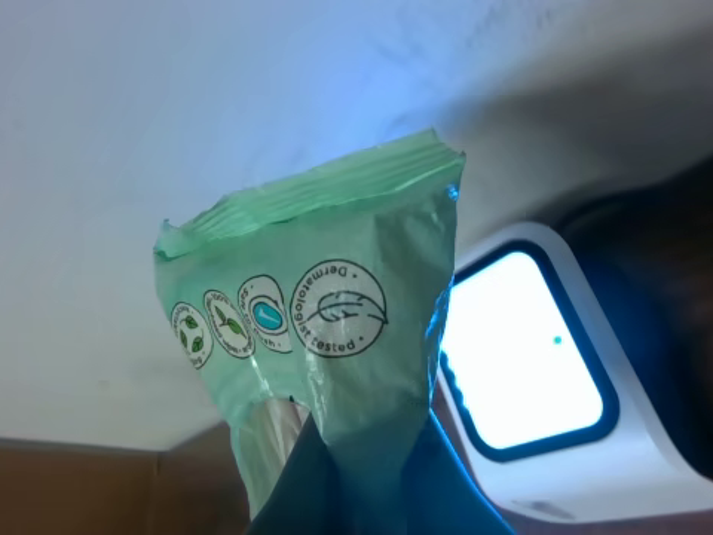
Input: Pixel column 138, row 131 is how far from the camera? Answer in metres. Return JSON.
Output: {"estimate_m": 0.216}
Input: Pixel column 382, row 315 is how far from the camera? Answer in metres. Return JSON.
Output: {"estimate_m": 0.076}
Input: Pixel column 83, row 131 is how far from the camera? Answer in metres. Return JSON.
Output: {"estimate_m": 0.216}
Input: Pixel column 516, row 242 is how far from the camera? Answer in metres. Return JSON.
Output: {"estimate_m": 0.208}
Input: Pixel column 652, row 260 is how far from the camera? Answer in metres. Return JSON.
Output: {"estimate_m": 0.245}
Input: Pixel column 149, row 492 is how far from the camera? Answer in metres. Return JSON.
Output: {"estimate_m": 0.803}
